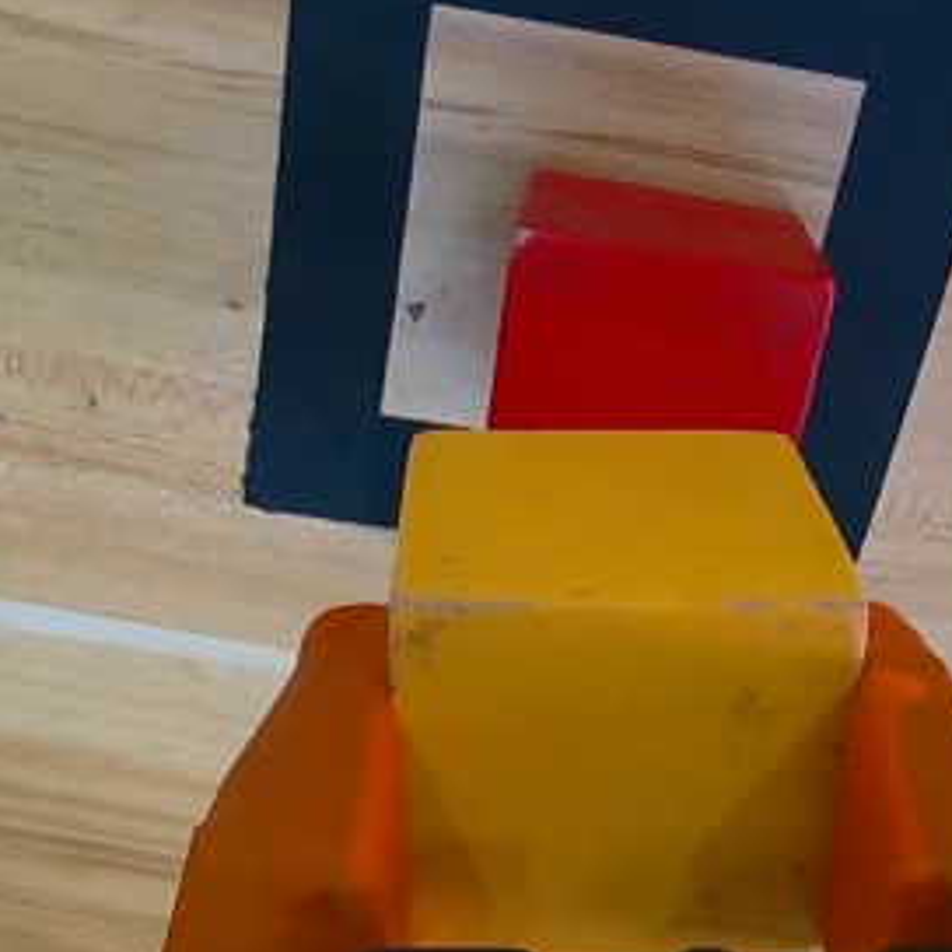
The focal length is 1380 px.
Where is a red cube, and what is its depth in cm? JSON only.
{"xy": [656, 334], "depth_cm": 17.0}
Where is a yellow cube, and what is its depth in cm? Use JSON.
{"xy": [628, 670], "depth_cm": 12.4}
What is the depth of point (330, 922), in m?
0.100
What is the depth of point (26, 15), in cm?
19.5
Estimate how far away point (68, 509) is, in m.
0.230
